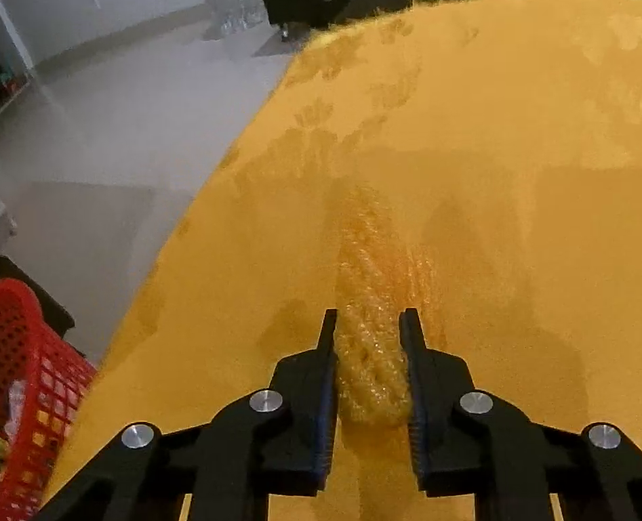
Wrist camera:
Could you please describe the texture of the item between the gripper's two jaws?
It has a bumpy, crinkled texture with a shiny surface.

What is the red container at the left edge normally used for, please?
Holding or carrying things

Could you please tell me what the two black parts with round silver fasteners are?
The gripper's jaws

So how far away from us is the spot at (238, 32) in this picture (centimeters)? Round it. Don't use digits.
One hundred forty-eight centimetres.

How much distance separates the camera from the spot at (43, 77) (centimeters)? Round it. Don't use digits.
Two hundred forty-five centimetres.

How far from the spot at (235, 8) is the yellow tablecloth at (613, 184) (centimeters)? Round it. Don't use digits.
One hundred sixty-eight centimetres.

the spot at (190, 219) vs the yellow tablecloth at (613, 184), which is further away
The spot at (190, 219).

